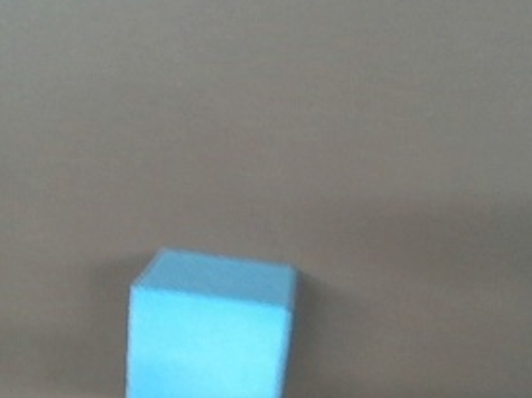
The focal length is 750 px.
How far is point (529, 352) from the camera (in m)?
0.331
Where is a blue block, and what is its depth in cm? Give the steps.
Location: (211, 313)
Edges: (128, 340), (285, 362)
Size in pixels = sqrt((285 - 128)^2 + (362 - 340)^2) = 159 px
Physical size: about 6.1 cm
Depth = focal length * physical size / size in pixels = 750 * 6.1 / 159 = 28.8 cm
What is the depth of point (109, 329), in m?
0.350
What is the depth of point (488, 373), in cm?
33.6
